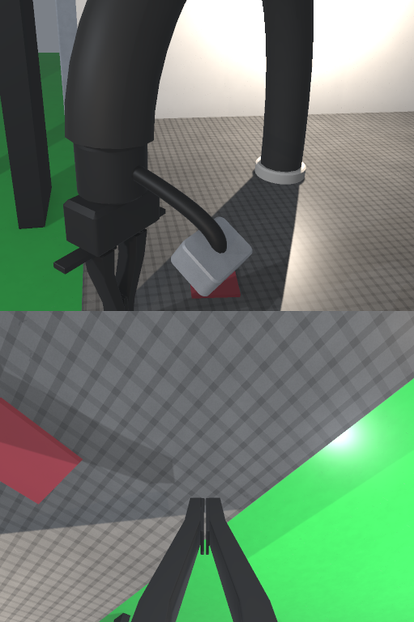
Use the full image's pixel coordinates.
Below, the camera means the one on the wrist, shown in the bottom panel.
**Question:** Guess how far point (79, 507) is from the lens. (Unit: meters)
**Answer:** Around 0.171 m.

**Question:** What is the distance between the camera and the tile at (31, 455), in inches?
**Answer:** Around 5.6 in.

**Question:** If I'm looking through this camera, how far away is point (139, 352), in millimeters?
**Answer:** Around 117 mm.

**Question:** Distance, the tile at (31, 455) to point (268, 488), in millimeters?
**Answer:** Around 170 mm.

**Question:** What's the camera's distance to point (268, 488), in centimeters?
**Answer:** Around 16.5 cm.

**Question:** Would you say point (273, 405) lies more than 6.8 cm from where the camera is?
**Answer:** Yes.

